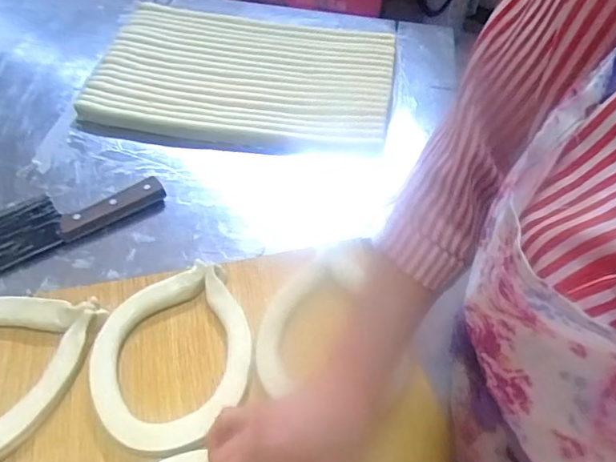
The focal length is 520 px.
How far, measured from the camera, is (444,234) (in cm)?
36.4

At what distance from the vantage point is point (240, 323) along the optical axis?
0.496m

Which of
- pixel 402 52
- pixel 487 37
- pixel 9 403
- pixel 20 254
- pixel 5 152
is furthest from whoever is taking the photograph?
pixel 402 52

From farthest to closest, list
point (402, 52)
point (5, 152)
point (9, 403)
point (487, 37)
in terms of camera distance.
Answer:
point (402, 52) > point (5, 152) > point (9, 403) > point (487, 37)

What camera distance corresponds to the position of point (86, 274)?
549 millimetres

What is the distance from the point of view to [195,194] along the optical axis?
63.7 cm

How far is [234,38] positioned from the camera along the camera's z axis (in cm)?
81.1

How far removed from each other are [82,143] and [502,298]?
2.033ft

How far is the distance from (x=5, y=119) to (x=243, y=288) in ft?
1.434

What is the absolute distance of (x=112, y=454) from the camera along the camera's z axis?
445 millimetres

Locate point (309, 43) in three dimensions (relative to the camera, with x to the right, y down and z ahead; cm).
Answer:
(0.3, -29.9, 81.5)

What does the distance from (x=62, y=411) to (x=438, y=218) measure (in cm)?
35.7

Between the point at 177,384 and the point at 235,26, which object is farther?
the point at 235,26

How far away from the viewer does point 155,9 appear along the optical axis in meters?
0.869

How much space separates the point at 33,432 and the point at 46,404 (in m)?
0.023

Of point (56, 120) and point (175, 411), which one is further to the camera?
point (56, 120)

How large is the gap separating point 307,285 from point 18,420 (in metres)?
0.273

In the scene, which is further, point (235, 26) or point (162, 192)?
point (235, 26)

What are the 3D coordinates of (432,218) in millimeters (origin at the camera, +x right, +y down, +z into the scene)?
(88, -9, 363)

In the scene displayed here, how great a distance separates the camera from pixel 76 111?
0.705 metres

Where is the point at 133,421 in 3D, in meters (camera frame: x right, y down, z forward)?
(-0.144, 0.157, 0.444)

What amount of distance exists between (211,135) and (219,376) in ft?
1.074

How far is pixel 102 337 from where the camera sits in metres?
0.477
